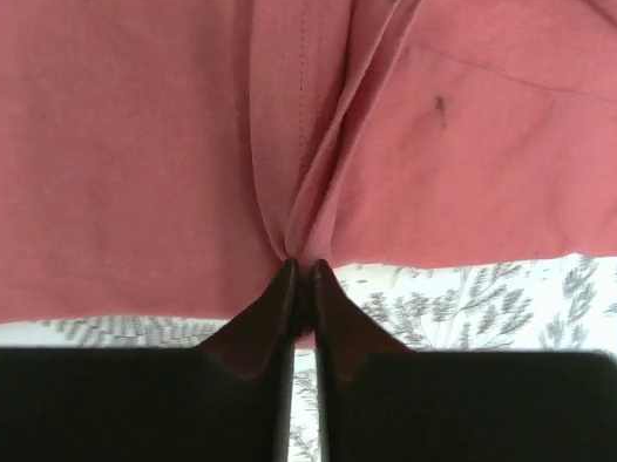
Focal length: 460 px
[request] I need to line up with the red cloth at (180, 106). How far sideways? Report lengths in metres.
[reply] left 0.043 m
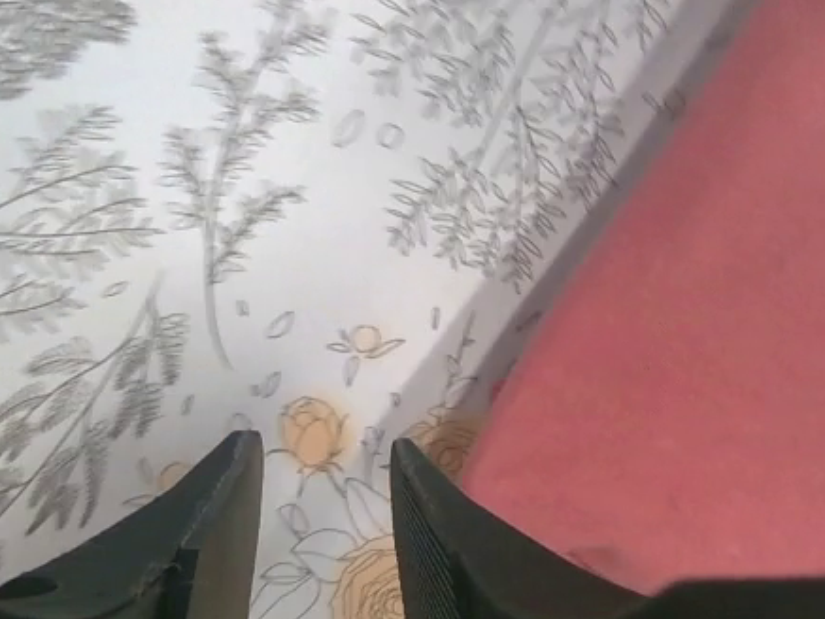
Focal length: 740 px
[request] I need to line up with the red cloth at (722, 406). How far sideways? Report lengths in metres.
[reply] right 0.104 m
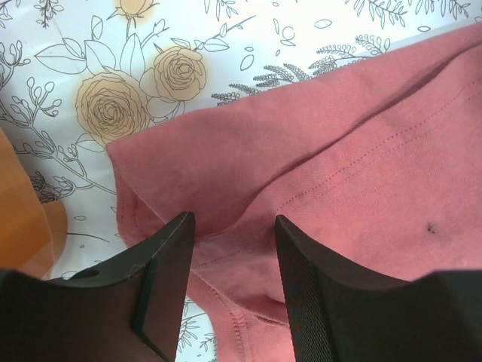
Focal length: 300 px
[request] I need to line up with the red cloth at (364, 151). How far sideways? Report lengths in metres.
[reply] right 0.064 m
